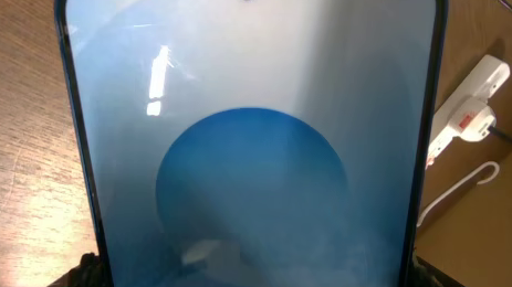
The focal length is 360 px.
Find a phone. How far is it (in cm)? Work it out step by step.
Position in the image: (251, 65)
Edges: (81, 152), (425, 152)
Span in pixels = 425 - 81 = 344 px
True span ≈ 7.6 cm
Distance = focal length × true span / span in pixels = 360 × 7.6 / 344 = 8.0 cm
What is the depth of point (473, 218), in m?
0.820
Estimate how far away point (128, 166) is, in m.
0.081
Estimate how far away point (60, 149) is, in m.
0.244
